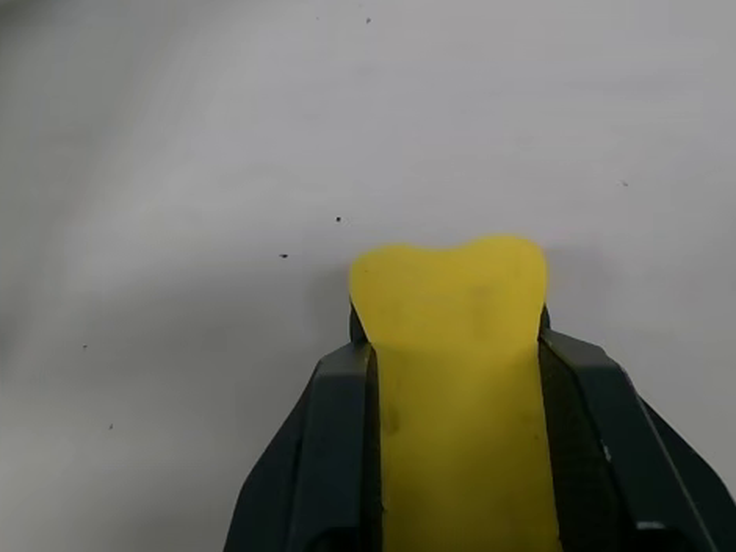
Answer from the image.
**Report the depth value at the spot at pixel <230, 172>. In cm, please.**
14

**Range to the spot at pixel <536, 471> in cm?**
8

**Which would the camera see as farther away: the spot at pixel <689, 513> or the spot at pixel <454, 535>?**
spot at pixel <454, 535>

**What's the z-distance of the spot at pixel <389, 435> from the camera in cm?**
9

